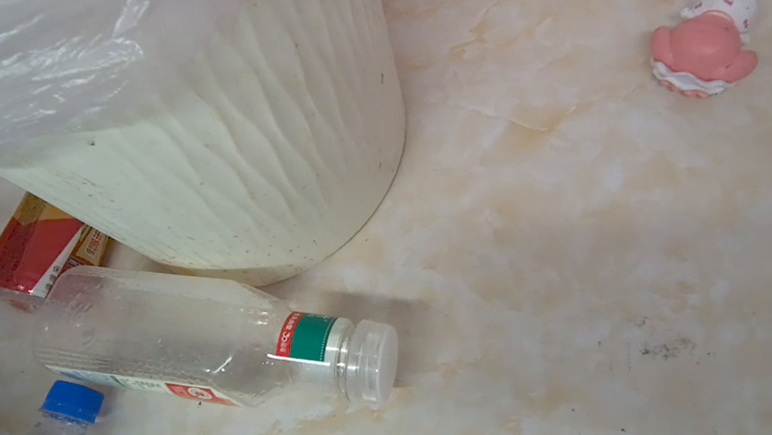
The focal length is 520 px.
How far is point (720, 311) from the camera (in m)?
0.280
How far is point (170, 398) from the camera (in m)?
0.339
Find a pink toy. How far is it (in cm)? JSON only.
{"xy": [701, 57], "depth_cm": 31.7}
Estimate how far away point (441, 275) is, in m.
0.328
